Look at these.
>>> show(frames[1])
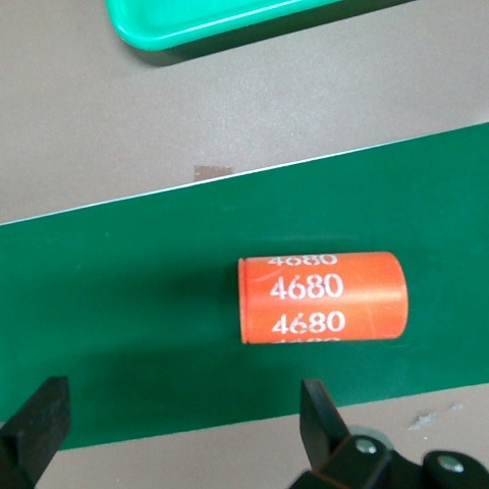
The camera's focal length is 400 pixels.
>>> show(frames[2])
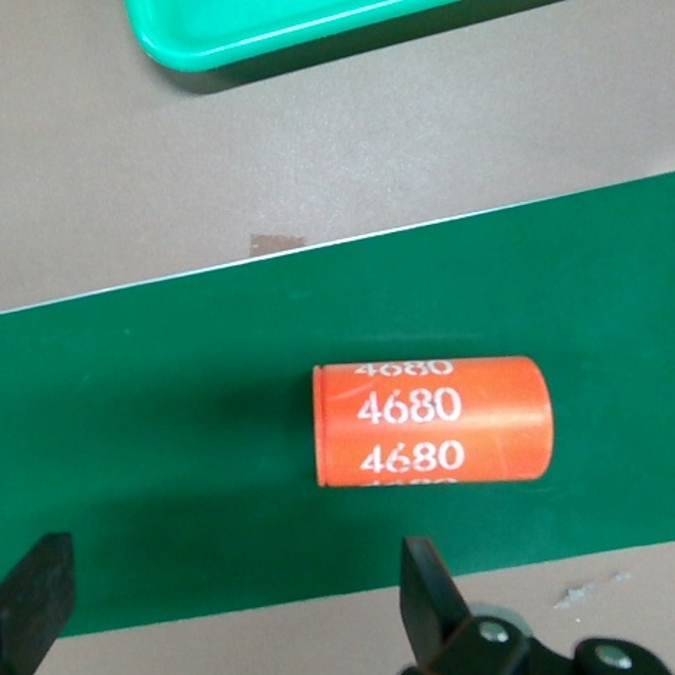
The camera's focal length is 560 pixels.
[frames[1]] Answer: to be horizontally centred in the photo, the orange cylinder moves left.
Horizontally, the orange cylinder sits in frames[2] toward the right.
